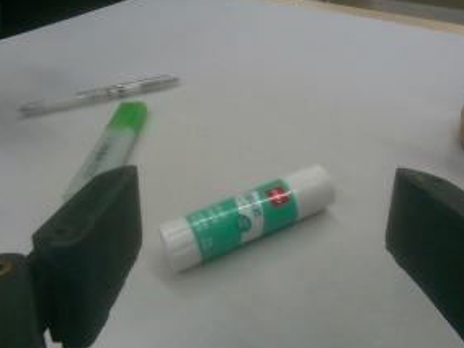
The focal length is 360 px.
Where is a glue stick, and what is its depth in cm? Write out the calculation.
Position in the image: (216, 229)
Edges: (166, 250), (331, 182)
Size in pixels = √((331 - 166)² + (250 - 182)²) = 178 px
Actual size ≈ 9.6 cm
Distance = focal length · actual size / size in pixels = 360 · 9.6 / 178 = 19.4 cm
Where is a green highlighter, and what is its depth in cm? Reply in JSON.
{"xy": [108, 157], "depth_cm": 24.1}
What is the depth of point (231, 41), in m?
0.418
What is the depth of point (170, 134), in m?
0.282
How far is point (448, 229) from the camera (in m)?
0.077
